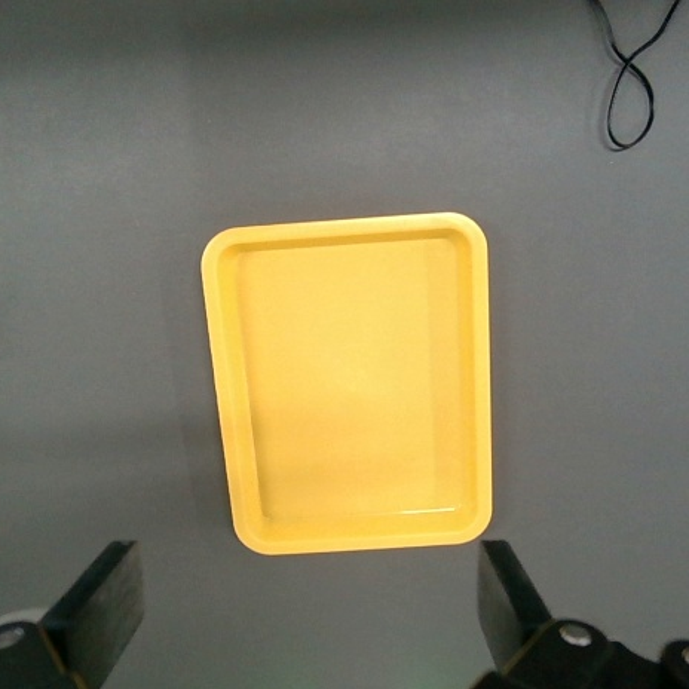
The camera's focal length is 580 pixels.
Q1. Find the true width of the yellow tray. In millimetres, please. A rough figure will do. Return JSON.
A1. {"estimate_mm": 264}

